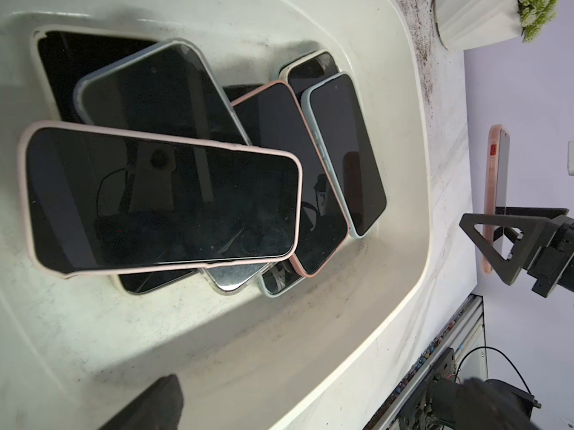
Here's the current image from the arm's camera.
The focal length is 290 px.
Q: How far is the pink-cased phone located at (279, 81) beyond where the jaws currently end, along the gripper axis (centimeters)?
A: 20.3 cm
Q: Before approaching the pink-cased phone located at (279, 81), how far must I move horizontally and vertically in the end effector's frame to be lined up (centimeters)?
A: 3.6 cm to the left and 8.5 cm up
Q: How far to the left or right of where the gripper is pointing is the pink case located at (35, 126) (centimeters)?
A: 14.1 cm to the left
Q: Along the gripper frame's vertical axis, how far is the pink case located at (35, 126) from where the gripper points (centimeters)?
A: 6.8 cm up
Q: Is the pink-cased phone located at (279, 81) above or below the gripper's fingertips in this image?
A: above
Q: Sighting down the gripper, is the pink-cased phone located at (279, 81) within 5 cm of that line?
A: nope
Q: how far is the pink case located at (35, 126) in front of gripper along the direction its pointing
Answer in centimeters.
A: 8.5 cm
